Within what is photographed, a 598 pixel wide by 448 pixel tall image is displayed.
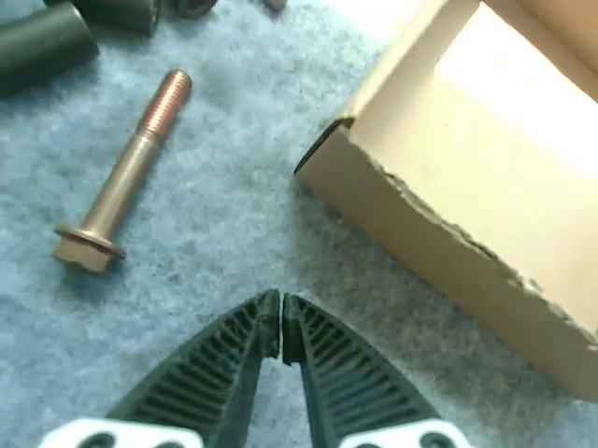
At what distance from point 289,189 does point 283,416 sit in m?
0.077

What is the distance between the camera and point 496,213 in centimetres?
17.9

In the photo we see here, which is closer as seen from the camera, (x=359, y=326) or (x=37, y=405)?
(x=37, y=405)

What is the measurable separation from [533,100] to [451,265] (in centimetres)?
11.3

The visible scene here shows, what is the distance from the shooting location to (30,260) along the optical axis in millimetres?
125

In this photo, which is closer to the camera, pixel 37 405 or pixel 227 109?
pixel 37 405

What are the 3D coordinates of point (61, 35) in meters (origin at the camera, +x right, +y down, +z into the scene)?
(-0.075, -0.057, 0.127)

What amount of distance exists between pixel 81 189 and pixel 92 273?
0.027m

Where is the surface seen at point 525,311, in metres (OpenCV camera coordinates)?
(0.067, 0.027, 0.130)

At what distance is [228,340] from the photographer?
104 mm

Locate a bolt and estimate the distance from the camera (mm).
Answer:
(127, 173), 130 mm

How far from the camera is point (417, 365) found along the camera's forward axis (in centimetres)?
15.6

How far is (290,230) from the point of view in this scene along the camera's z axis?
0.496 ft

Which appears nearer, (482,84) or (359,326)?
(359,326)

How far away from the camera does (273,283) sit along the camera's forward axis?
0.146m

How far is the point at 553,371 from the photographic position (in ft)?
0.527

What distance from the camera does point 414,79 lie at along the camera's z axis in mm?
179
